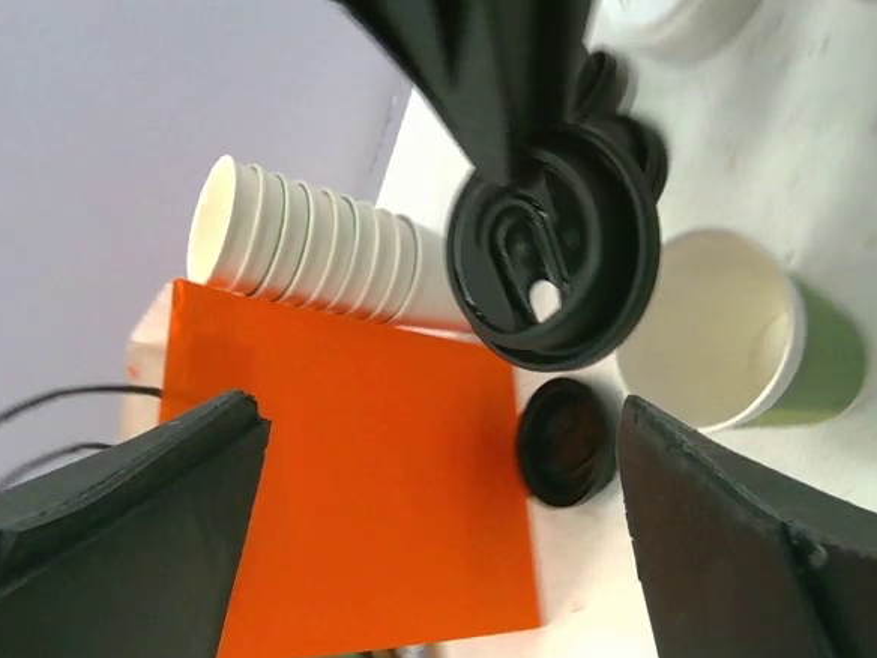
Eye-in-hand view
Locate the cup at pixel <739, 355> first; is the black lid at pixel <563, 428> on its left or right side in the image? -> Left.
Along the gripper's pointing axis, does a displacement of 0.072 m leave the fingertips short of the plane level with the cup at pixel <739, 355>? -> Yes.
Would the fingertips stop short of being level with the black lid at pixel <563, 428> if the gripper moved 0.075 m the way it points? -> Yes.
